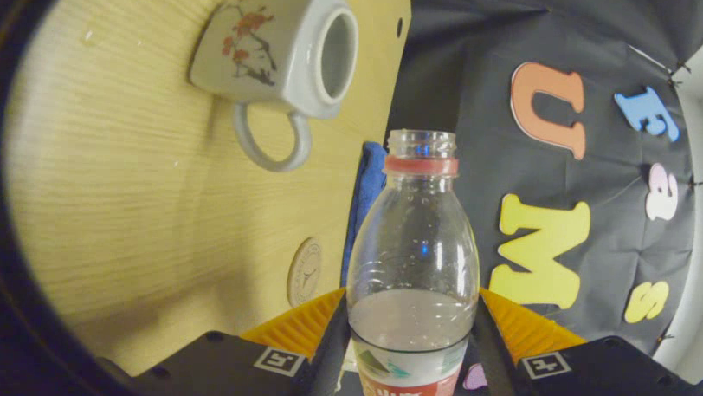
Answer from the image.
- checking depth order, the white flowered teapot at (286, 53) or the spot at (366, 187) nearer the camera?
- the white flowered teapot at (286, 53)
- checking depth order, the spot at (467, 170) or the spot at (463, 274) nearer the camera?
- the spot at (463, 274)
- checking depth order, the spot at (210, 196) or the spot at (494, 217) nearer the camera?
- the spot at (210, 196)
